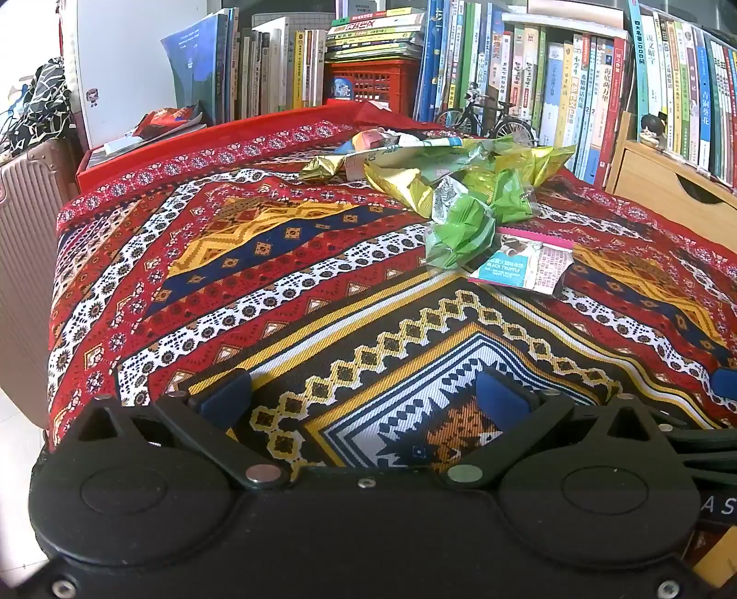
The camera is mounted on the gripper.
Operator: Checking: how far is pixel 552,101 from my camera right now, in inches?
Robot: 16.1
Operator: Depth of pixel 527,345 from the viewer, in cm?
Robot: 17.0
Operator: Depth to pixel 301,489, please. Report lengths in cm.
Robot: 5.5
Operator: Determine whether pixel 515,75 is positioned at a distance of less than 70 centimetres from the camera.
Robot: Yes
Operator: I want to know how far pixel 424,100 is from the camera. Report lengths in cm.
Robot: 52.9
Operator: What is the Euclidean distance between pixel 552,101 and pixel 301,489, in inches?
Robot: 22.2
